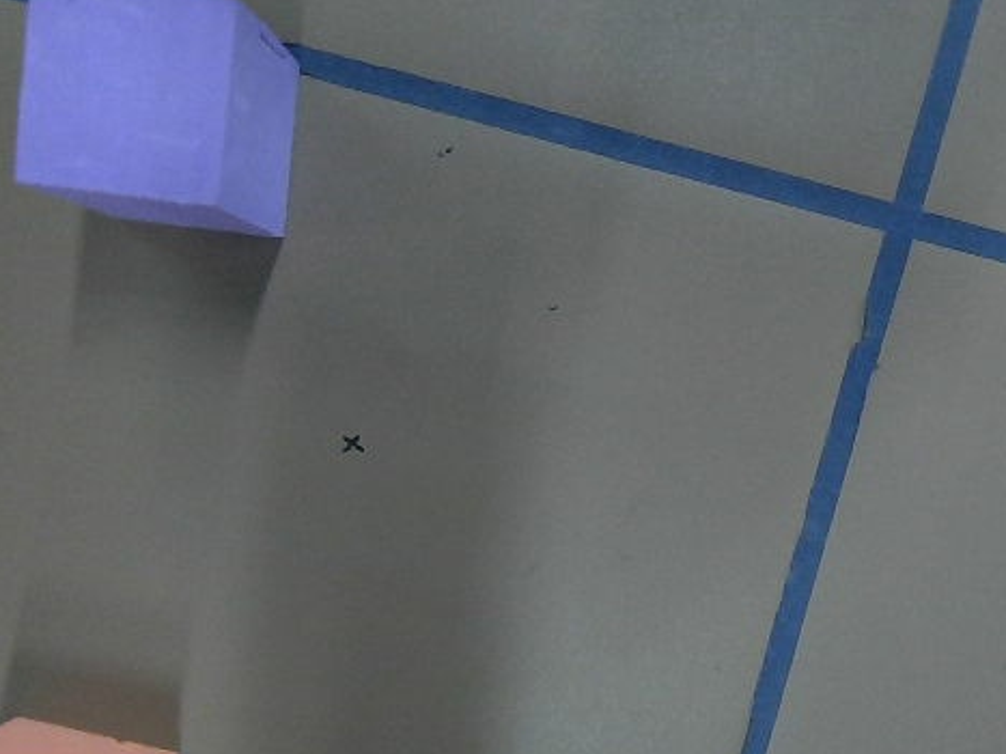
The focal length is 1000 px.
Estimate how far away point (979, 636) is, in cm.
35.7
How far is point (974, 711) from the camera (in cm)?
35.9
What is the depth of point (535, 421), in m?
0.35
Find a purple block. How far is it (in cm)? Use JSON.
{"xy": [160, 91], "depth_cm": 28.5}
